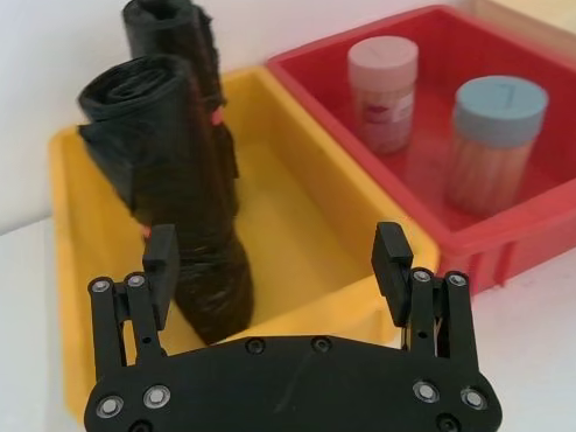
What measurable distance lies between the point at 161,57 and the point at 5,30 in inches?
6.90

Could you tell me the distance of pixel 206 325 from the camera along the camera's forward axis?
254 millimetres

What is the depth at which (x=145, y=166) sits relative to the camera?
0.187 metres

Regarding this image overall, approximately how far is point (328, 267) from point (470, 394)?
207 millimetres

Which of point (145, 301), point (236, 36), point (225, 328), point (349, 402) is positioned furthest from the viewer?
point (236, 36)

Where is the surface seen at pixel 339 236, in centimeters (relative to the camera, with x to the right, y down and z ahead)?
(3.6, 1.4, 32.4)

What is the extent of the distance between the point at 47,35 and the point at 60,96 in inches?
1.85

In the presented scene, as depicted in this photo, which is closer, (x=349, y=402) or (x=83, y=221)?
(x=349, y=402)

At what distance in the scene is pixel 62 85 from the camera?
0.330 metres

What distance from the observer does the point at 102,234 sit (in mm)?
334

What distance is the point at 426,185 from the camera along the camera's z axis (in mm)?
363

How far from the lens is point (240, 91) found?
0.380 metres

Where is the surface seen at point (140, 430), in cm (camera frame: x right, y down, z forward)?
(-3.1, 4.5, 9.7)

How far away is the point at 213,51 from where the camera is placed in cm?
27.6

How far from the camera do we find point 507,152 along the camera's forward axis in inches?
11.26

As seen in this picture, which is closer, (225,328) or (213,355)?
(213,355)

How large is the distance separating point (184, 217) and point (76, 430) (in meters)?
0.146

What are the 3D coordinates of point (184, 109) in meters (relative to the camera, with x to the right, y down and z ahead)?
(-0.043, -0.044, 0.187)

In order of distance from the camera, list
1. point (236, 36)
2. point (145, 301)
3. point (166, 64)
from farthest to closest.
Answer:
point (236, 36), point (166, 64), point (145, 301)

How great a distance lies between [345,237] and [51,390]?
208 mm

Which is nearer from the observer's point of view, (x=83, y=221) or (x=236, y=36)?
(x=83, y=221)

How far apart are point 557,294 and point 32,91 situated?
38.0 cm

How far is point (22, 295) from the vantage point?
328 millimetres
